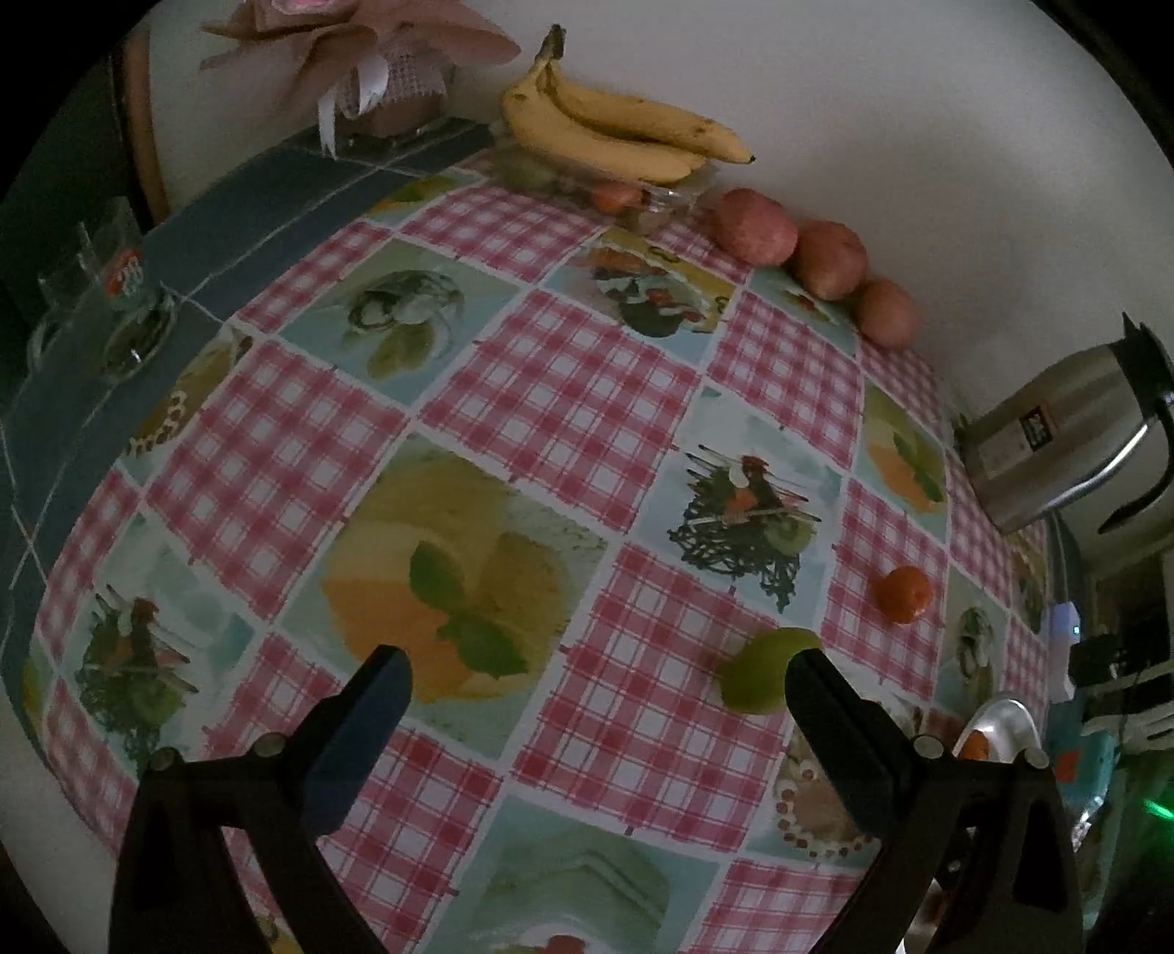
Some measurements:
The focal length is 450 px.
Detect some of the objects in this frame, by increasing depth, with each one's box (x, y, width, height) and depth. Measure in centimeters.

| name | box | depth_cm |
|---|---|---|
| green fruit | [717, 627, 105, 87] | 18.1 |
| orange tomato | [873, 566, 60, 58] | 22.2 |
| green fruit | [764, 516, 51, 40] | 24.3 |
| green fruit | [494, 147, 64, 46] | 29.4 |
| clear plastic container | [489, 137, 227, 99] | 30.1 |
| orange tomato | [591, 181, 52, 35] | 30.3 |
| red potato | [712, 188, 86, 78] | 30.4 |
| red potato | [790, 221, 77, 80] | 32.0 |
| red potato | [853, 278, 67, 73] | 32.4 |

